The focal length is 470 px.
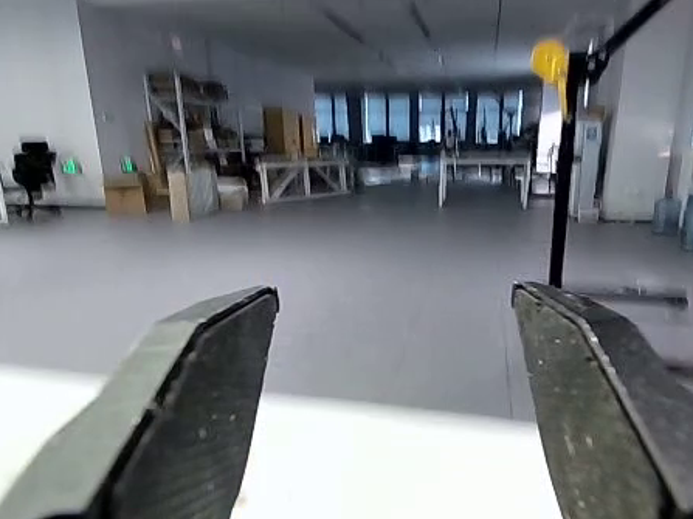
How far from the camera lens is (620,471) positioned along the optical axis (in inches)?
2.28

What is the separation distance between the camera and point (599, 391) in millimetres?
63

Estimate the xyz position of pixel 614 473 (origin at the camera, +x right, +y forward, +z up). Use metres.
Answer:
(0.035, 0.059, -0.028)

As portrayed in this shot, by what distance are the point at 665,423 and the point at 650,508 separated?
1.0cm

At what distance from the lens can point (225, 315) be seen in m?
0.082

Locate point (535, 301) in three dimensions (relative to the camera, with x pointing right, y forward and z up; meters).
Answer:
(0.036, 0.088, -0.008)

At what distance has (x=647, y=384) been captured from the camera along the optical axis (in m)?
0.060

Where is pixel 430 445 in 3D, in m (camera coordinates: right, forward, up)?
(0.080, 0.437, -0.177)

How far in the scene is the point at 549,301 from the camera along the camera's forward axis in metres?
0.082

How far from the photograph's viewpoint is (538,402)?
0.087 meters

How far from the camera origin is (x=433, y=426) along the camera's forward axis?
0.462 meters

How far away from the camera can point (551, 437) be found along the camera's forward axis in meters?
0.080

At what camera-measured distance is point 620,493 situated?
0.058 meters

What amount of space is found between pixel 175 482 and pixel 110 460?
12mm
